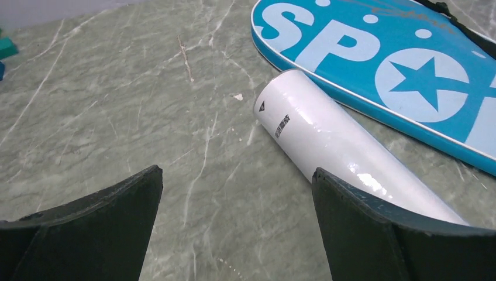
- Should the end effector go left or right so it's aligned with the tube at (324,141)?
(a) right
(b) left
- (a)
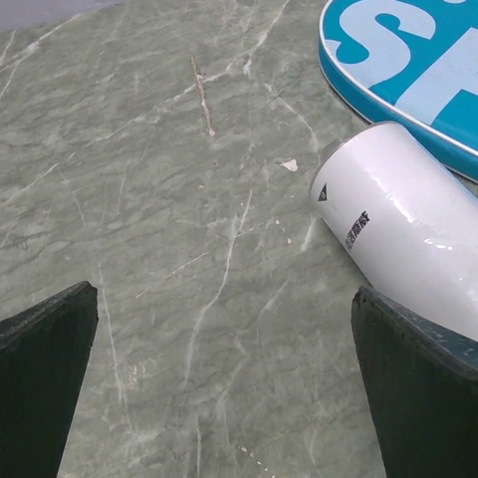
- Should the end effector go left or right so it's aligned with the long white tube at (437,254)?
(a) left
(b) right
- (b)
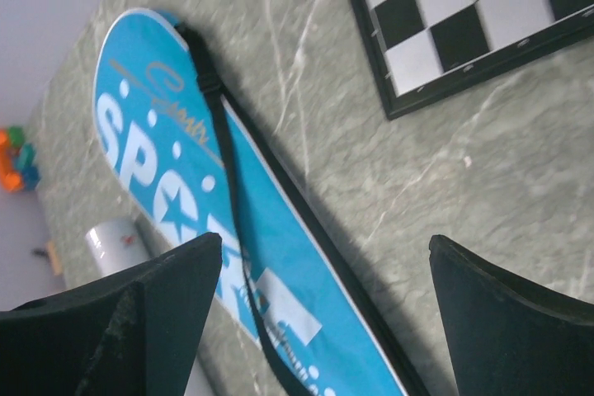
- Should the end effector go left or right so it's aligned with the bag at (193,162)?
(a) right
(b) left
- (b)
